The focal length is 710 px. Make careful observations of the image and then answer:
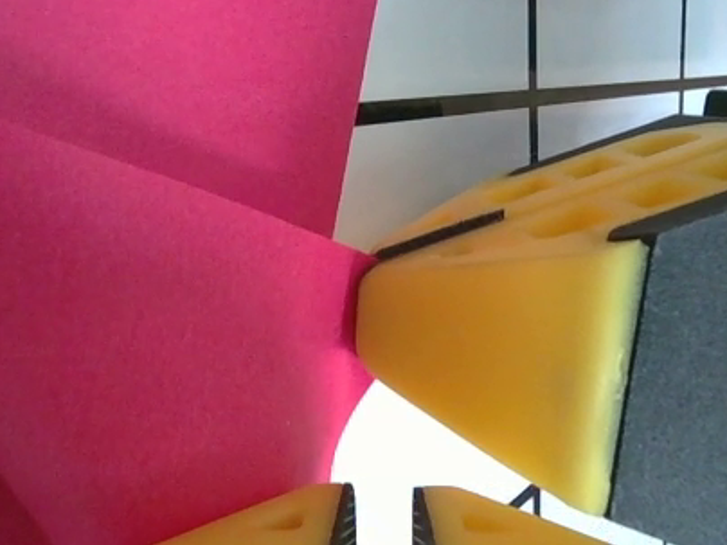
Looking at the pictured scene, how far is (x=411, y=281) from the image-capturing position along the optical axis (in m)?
0.095

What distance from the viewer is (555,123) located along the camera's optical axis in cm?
17.2

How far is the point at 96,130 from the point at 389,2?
0.060 m

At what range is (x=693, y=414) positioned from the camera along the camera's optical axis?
0.083 m

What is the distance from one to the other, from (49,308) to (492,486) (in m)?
0.125

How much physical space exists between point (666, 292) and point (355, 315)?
1.72 inches

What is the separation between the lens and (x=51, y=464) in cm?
7.8

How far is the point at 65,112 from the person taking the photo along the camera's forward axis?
8.4cm

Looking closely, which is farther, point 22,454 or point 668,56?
point 668,56

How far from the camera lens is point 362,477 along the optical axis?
0.134 meters

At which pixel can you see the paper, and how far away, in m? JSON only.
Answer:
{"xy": [71, 182], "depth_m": 0.074}

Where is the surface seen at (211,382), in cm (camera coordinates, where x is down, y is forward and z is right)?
(1.3, 8.8, -1.9)

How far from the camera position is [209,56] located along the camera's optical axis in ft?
0.321

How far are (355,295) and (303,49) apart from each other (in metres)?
0.040

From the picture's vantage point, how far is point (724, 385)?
0.271ft

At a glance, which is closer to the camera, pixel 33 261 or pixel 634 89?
pixel 33 261

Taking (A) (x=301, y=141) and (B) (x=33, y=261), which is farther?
(A) (x=301, y=141)

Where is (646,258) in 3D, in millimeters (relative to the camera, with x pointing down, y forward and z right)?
(-2, 79, 32)
